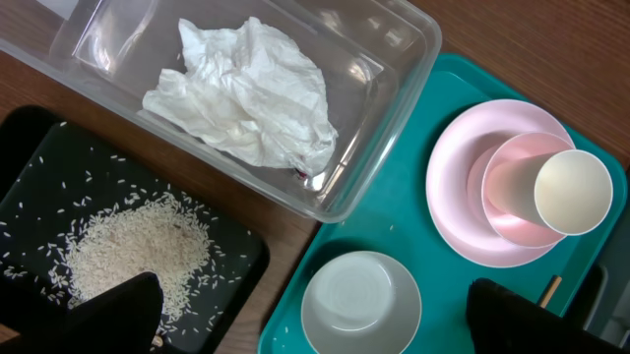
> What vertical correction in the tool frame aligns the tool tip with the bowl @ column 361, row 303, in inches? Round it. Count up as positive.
-8
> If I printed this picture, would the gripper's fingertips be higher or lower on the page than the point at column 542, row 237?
Lower.
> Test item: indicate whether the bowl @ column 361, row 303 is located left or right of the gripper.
right
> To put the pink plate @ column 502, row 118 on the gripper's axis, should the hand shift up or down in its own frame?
down
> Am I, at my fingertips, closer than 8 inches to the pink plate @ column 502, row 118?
No.
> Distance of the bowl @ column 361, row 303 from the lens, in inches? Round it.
14
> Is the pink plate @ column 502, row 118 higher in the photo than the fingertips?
Yes.
